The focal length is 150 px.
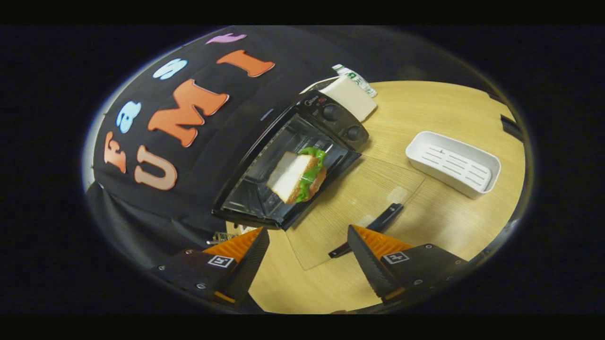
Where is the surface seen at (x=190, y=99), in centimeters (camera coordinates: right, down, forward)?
(-55.8, -42.0, 48.7)

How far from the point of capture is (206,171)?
731 mm

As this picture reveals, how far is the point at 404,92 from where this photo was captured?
0.935 ft

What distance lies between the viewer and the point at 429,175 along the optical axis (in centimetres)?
18.5

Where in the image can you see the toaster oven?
(302, 156)

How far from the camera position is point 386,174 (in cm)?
25.1

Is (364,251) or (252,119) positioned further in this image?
(252,119)

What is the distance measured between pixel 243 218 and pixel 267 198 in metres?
0.123

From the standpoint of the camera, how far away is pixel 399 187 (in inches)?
8.75

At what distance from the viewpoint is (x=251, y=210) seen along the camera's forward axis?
35.9 cm

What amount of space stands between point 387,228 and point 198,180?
0.923m

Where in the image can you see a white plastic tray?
(453,163)

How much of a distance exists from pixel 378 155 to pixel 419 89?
25.5 centimetres

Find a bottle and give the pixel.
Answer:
(355, 78)

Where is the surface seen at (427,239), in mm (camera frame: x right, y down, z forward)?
(167, 100, 145)

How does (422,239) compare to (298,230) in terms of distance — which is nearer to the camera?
(422,239)

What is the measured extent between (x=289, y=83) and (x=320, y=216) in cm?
69.8

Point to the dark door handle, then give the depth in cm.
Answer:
[386, 218], 20.4 cm

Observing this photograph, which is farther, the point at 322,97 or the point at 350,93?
the point at 350,93

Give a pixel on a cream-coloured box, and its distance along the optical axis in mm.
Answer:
(351, 97), 323 mm

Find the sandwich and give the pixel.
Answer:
[298,175]

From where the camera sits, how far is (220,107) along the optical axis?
22.97 inches

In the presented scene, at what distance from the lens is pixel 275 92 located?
632 mm
